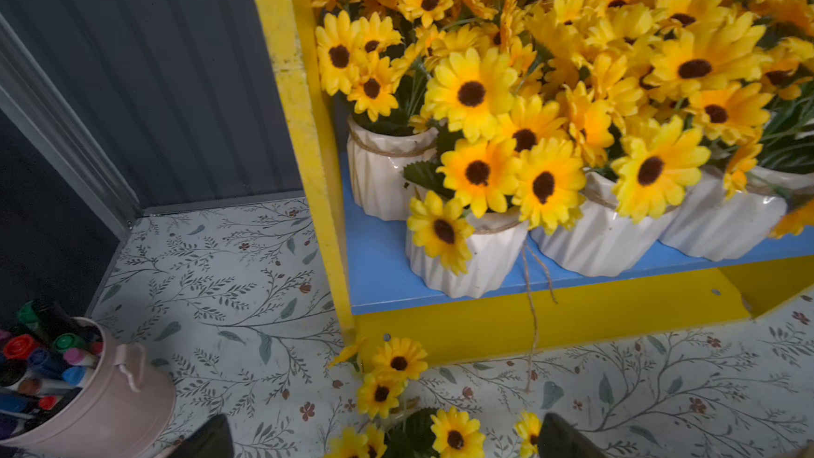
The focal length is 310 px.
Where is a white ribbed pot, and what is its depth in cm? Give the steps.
Position in the image: (379, 154)
Edge pixels: (380, 218), (391, 135)
Size in pixels = √((391 - 380)² + (218 - 135)²) = 84 px
Physical size ≈ 7.5 cm
Distance from the camera = focal length · physical size / size in pixels = 310 · 7.5 / 84 = 27.7 cm
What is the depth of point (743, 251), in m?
0.26
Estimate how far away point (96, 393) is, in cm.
24.6
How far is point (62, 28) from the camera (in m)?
0.37
